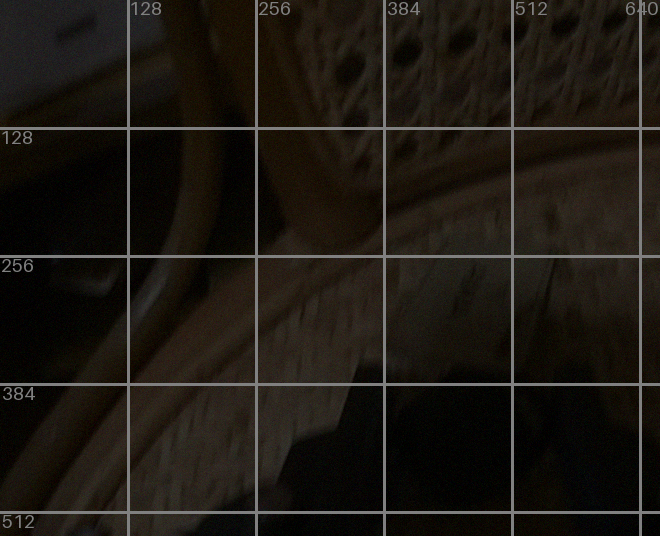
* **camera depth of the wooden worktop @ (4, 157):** 21.6 centimetres
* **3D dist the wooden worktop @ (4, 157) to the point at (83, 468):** 12.6 centimetres
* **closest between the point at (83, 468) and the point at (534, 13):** The point at (534, 13)
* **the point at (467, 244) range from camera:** 16.4 centimetres
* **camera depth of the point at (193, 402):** 16.1 centimetres
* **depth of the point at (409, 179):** 16.3 centimetres
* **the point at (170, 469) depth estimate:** 15.1 centimetres
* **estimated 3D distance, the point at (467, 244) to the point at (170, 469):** 9.8 centimetres
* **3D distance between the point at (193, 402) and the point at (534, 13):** 12.9 centimetres
